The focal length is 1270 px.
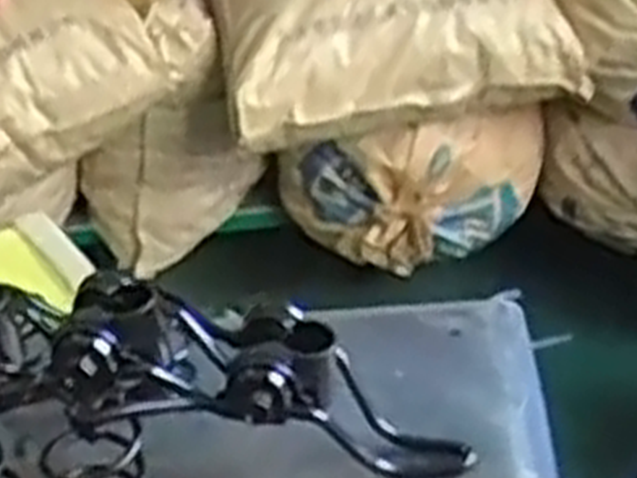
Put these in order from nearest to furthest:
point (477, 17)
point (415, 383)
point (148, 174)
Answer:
1. point (415, 383)
2. point (477, 17)
3. point (148, 174)

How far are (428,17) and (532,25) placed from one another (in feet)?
0.434

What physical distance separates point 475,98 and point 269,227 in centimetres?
36.6

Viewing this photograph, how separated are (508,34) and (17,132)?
61.8 centimetres

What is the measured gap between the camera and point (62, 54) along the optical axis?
1.565 m

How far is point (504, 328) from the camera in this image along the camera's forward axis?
64.9cm

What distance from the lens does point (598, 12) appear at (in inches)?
60.36

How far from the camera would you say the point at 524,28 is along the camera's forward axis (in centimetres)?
154.9

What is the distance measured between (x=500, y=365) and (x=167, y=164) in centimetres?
114.0

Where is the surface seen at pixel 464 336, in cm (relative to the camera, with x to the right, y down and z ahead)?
(7.4, 4.9, 64.8)

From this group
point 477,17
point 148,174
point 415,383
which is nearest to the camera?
point 415,383

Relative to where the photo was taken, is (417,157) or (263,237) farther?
(263,237)

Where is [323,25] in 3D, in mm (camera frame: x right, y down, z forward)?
(6, -269, 1590)

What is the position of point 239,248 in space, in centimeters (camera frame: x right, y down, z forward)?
(-11.4, 1.4, 183.6)

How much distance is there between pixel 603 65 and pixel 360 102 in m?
0.303

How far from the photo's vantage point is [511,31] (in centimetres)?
155.0

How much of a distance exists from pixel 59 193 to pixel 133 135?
151 mm

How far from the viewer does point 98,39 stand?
5.159ft

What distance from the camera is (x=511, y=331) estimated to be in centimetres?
64.6

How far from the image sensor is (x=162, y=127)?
5.511 ft

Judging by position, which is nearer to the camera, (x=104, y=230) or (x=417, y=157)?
(x=417, y=157)

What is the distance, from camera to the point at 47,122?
61.55 inches

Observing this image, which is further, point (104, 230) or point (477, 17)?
point (104, 230)
